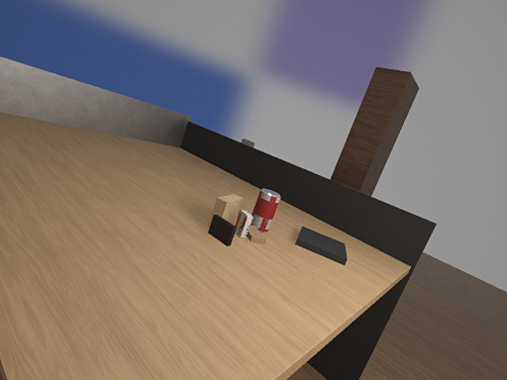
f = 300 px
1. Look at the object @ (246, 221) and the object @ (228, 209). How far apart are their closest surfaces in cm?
2.2
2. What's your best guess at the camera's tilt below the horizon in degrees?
11
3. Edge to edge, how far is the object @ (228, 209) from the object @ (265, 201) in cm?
5.2
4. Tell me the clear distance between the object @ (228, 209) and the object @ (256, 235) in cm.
2.5
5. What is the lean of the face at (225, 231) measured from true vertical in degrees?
0
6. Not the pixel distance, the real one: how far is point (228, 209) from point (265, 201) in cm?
13.4
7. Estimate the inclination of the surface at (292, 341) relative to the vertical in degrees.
90
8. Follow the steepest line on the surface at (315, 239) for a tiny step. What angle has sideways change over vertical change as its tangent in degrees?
89
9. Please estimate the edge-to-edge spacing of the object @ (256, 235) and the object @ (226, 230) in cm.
8.5
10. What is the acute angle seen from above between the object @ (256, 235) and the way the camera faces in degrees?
26
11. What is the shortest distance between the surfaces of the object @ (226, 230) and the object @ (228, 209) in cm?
2.1
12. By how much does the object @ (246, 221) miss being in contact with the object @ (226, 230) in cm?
7.0
